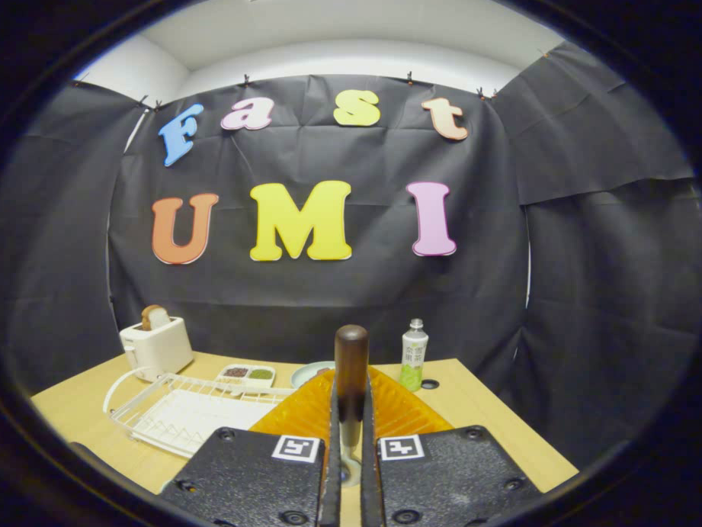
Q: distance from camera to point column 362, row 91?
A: 32.2 inches
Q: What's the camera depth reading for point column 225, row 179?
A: 30.6 inches
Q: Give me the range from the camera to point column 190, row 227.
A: 30.0 inches
